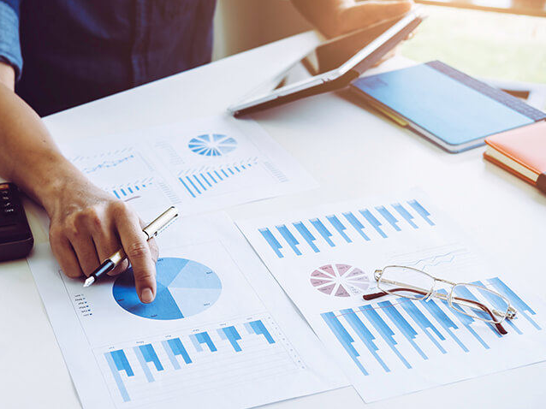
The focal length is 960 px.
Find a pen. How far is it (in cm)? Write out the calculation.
Position in the image: (121, 252)
Edge pixels: (83, 285), (176, 210)
Size in pixels = sqrt((176 - 83)**2 + (285 - 210)**2) = 119 px
Real size ~ 11.6 cm
Distance = focal length * real size / size in pixels = 960 * 11.6 / 119 = 93.6 cm
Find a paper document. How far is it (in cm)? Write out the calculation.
Position in the image: (189, 165)
Edge pixels: (64, 155), (311, 177)
Size in pixels = sqrt((311 - 64)**2 + (177 - 155)**2) = 248 px
Real size ~ 27.9 cm
Distance = focal length * real size / size in pixels = 960 * 27.9 / 248 = 108.0 cm
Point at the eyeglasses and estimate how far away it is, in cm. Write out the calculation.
Position in the image: (455, 298)
Edge pixels: (375, 275), (515, 313)
Size in pixels = sqrt((515 - 375)**2 + (313 - 275)**2) = 145 px
Real size ~ 13.4 cm
Distance = focal length * real size / size in pixels = 960 * 13.4 / 145 = 88.7 cm
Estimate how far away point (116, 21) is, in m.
1.37
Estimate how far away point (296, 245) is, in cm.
94.4
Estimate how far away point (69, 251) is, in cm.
90.7
